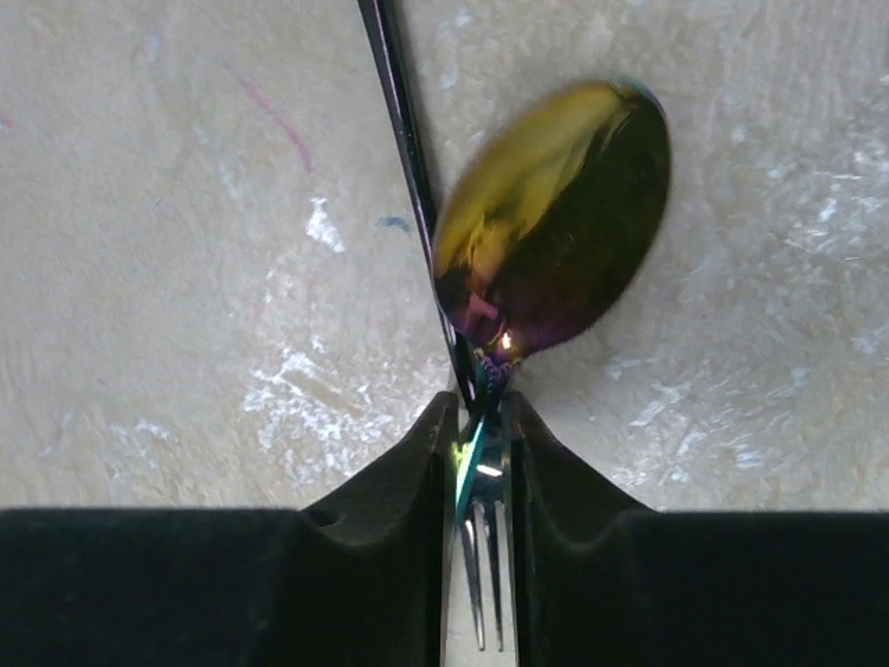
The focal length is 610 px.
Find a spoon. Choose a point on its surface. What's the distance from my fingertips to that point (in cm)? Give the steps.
Where the fingertips would meet: pixel (478, 405), depth: about 15.0 cm
Spoon: pixel (553, 214), depth: about 11.6 cm
Ahead = object depth - fingertip depth = 11.6 - 15.0 = -3.4 cm
Right of the fingertips: about 1.5 cm
Down from the fingertips: about -4.0 cm
Straight-line distance = sqrt(ahead^2 + right^2 + down^2) = sqrt((-3.4)^2 + 1.5^2 + (-4.0)^2) = 5.5 cm
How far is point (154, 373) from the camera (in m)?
0.167
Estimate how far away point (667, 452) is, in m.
0.151
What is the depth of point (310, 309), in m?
0.150
